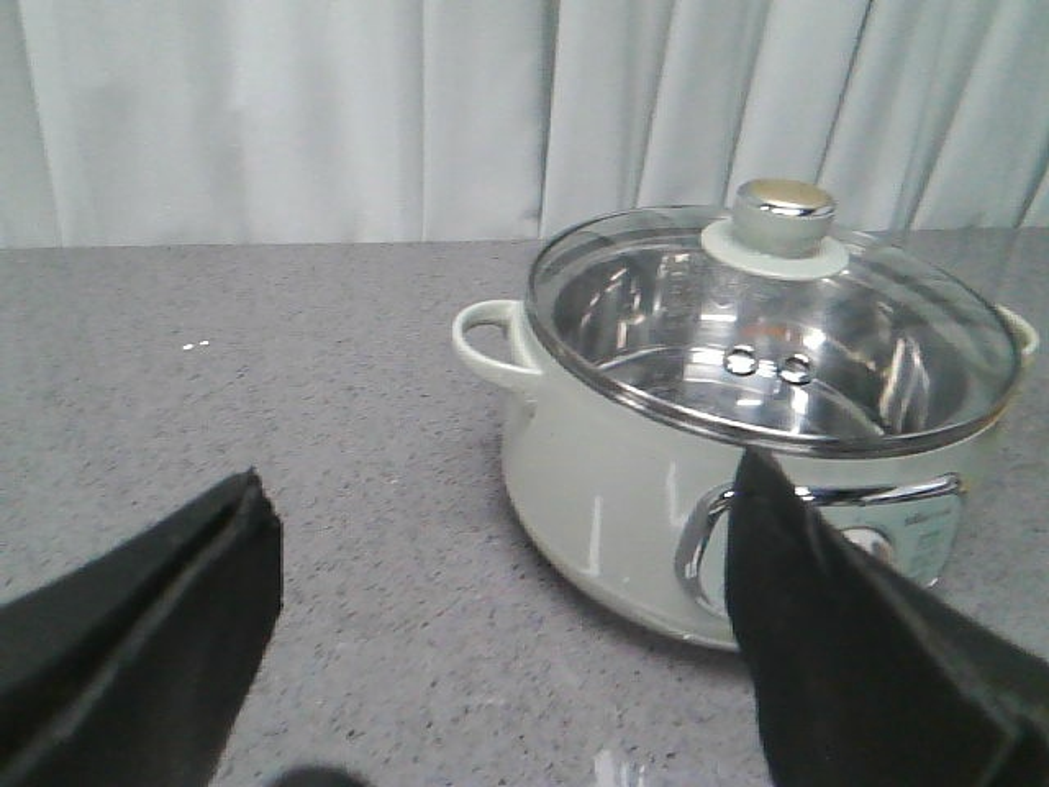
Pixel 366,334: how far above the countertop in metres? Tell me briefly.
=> Measured up from the countertop, pixel 366,334 is at 0.000 metres.
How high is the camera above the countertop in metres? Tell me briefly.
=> The lens's height over the countertop is 0.323 metres.
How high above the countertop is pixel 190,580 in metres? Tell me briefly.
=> Relative to the countertop, the height of pixel 190,580 is 0.257 metres.
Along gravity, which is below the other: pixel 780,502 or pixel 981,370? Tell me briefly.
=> The one that's lower is pixel 981,370.
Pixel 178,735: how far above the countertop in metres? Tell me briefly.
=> Relative to the countertop, the height of pixel 178,735 is 0.243 metres.
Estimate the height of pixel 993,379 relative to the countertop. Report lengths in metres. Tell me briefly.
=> Pixel 993,379 is 0.133 metres above the countertop.
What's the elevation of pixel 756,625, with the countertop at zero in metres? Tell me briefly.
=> Relative to the countertop, the height of pixel 756,625 is 0.239 metres.
